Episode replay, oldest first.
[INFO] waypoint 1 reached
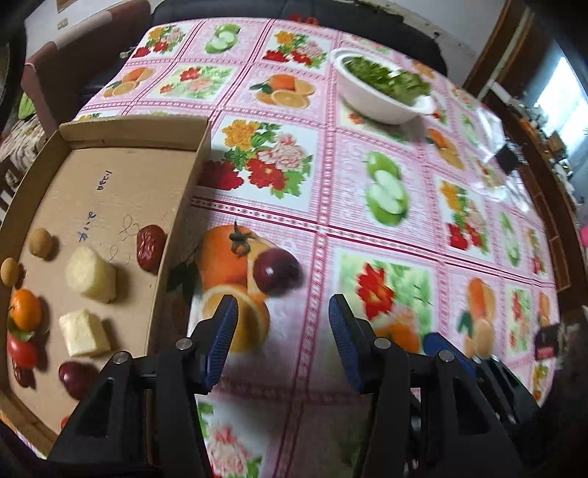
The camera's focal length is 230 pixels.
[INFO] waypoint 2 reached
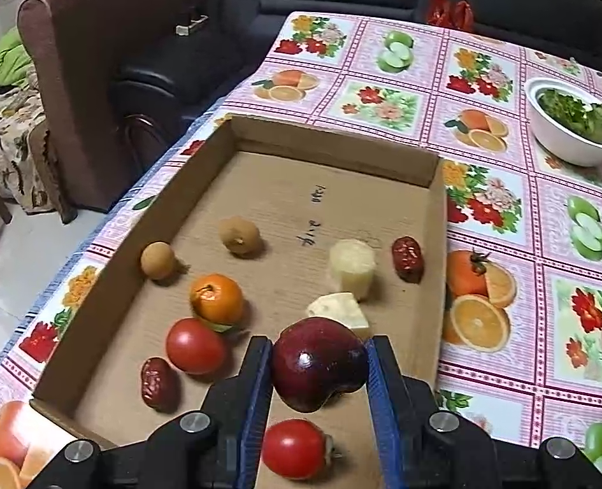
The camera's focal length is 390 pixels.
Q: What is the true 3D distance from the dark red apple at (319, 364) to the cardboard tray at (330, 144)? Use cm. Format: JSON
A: {"value_cm": 27.3}
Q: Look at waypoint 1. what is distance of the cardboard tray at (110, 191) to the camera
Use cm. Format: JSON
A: {"value_cm": 15.1}
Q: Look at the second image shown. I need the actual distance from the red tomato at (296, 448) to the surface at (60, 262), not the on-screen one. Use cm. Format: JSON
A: {"value_cm": 148.3}
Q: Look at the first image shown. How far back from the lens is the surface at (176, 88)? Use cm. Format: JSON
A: {"value_cm": 22.0}
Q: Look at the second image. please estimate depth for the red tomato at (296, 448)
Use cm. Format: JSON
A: {"value_cm": 17.2}
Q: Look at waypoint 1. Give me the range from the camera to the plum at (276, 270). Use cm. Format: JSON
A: {"value_cm": 13.2}
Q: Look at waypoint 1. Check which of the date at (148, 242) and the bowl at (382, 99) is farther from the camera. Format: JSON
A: {"value": "bowl"}
